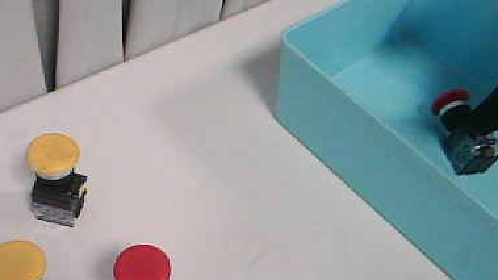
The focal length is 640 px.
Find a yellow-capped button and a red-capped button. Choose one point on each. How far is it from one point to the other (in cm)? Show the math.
Yellow-capped button: pixel (15, 266), depth: about 42.5 cm
Red-capped button: pixel (143, 266), depth: about 43.9 cm
Gap in the image plane: about 8.2 cm
Depth gap = 43.9 - 42.5 = 1.4 cm
Distance = sqrt(gap in the image plane^2 + depth gap^2) = sqrt(8.2^2 + 1.4^2) = 8.3 cm
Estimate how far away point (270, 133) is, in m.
0.63
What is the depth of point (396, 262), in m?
0.56
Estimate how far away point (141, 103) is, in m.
0.63
